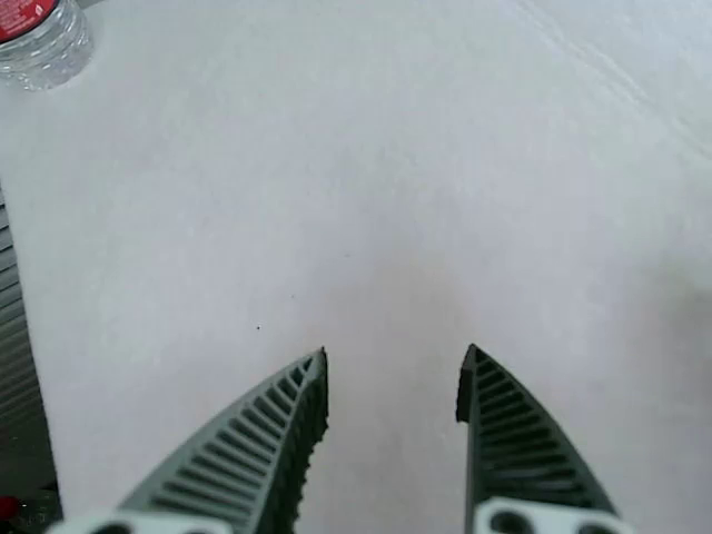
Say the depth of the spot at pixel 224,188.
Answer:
0.203 meters
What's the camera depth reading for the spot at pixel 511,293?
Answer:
0.173 meters
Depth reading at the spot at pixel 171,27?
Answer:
0.238 meters
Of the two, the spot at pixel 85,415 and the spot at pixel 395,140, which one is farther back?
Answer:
The spot at pixel 395,140
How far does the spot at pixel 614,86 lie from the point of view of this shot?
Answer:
0.200 meters
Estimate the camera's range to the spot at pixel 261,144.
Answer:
0.208 meters
